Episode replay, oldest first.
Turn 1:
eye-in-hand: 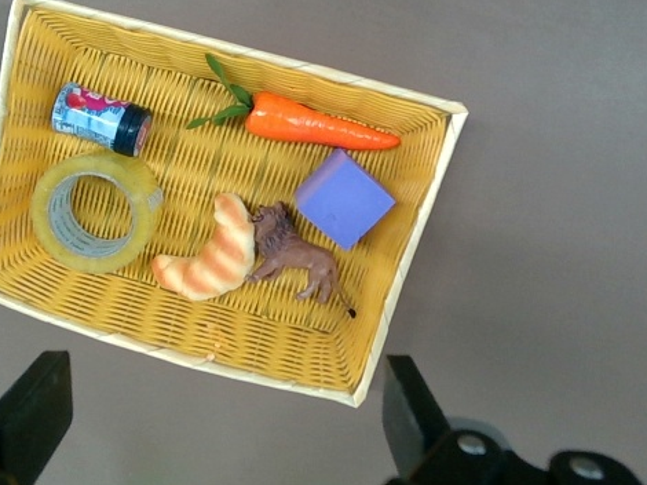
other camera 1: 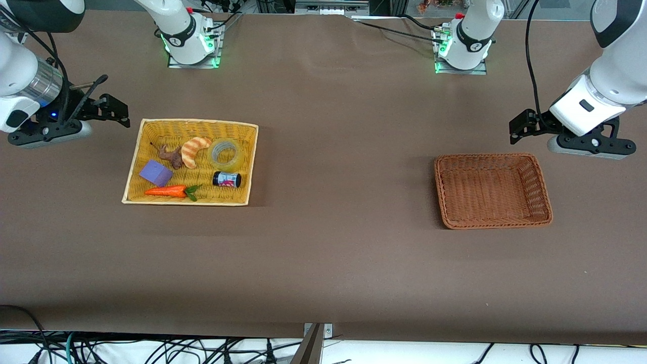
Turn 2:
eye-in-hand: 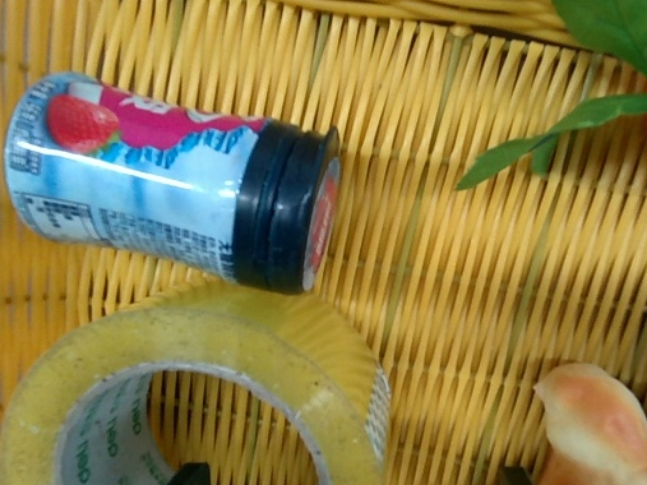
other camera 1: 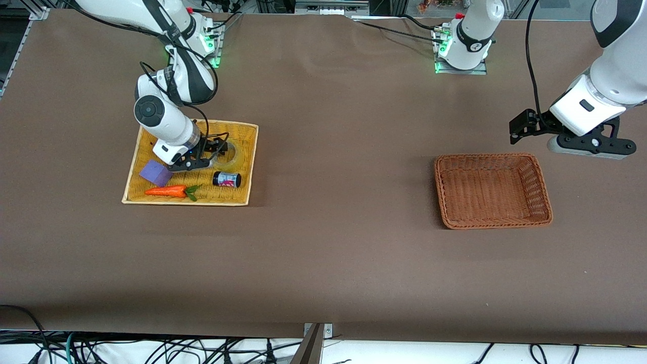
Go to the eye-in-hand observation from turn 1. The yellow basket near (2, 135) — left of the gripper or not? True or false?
true
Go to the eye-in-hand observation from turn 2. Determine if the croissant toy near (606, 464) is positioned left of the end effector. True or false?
false
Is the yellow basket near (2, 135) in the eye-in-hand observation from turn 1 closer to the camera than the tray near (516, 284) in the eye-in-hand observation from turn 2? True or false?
false
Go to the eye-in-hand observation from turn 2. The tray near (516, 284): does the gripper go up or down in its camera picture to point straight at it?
up
